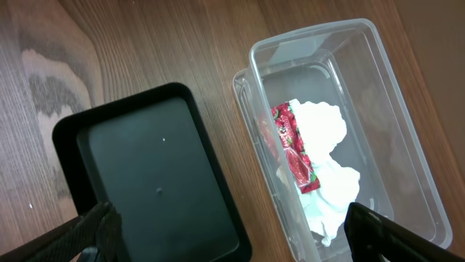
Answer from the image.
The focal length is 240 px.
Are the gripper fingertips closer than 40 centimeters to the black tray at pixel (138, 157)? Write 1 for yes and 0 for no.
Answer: 1
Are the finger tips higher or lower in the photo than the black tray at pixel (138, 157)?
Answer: Lower.
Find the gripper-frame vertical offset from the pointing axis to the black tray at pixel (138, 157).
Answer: 11.6 centimeters down.
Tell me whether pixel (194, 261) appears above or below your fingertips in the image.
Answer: Below.
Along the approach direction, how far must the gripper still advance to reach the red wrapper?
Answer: Around 21.9 centimeters.
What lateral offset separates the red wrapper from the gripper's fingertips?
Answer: 9.8 centimeters right.
